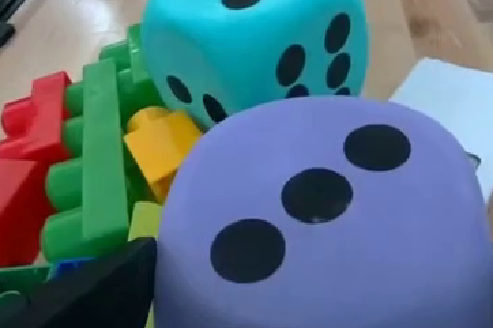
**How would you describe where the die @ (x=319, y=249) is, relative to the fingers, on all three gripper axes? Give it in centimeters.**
Left 0.2 centimetres, up 1.1 centimetres and back 1.6 centimetres

